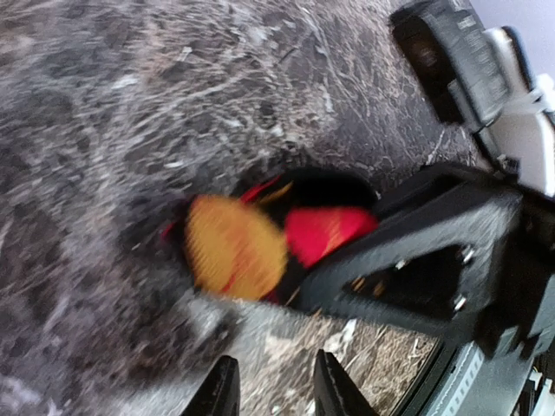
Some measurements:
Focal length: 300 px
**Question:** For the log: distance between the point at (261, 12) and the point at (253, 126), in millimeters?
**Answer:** 67 millimeters

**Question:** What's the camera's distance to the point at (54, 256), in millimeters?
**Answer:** 88 millimeters

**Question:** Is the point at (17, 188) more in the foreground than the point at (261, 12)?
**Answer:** yes

